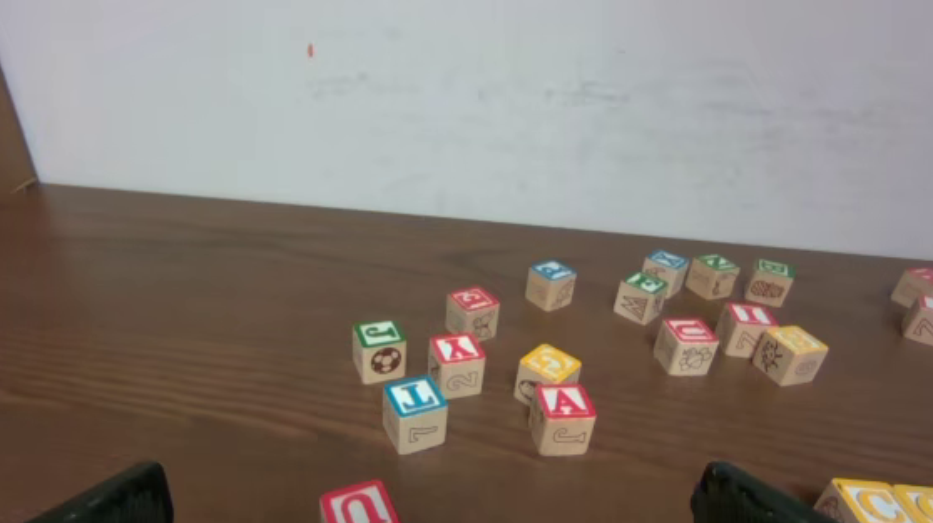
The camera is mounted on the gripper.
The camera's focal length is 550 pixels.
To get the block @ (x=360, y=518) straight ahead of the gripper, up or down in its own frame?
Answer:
down
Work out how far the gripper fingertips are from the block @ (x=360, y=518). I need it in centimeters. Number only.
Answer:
16.6
